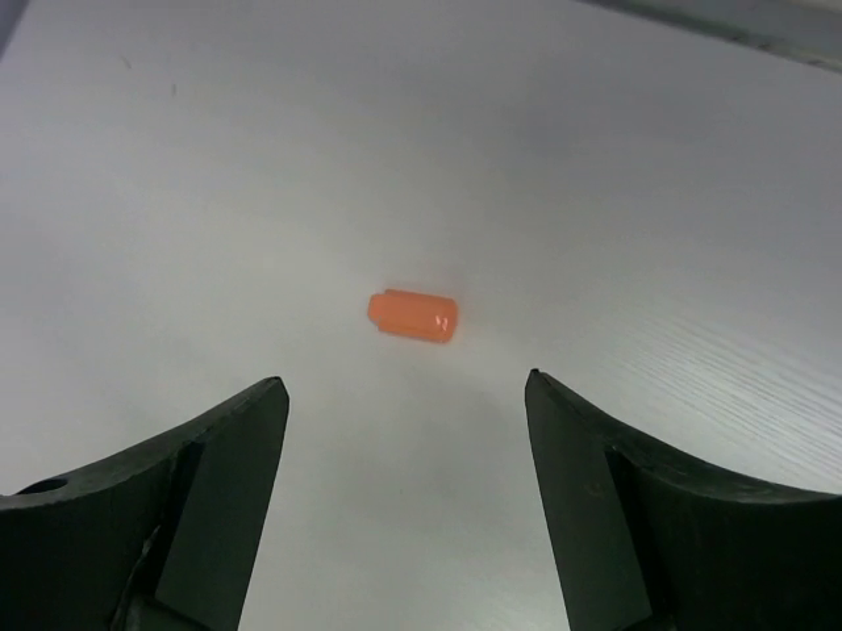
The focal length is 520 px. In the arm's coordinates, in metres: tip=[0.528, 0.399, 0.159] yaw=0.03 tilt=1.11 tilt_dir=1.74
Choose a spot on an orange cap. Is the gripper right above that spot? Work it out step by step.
Orange cap: at (408, 314)
Where the gripper would land: (480, 406)
Error right in the picture ~ -0.032 m
Error up in the picture ~ 0.045 m
Picture right, in the arm's axes = (cos(yaw), sin(yaw)) = (cos(0.03), sin(0.03)) = (1.000, 0.030)
Picture up, in the arm's axes = (-sin(yaw), cos(yaw)) = (-0.030, 1.000)
Move = error right * picture right + error up * picture up = -0.032 * (1.000, 0.030) + 0.045 * (-0.030, 1.000) = (-0.033, 0.044) m
Target = tip + move = (0.528, 0.399) + (-0.033, 0.044) = (0.495, 0.443) m
Length of the move = sqrt((-0.033)**2 + 0.044**2) = 0.055 m
Lined up (within 0.02 m)? 0.055 >= 0.02, so no
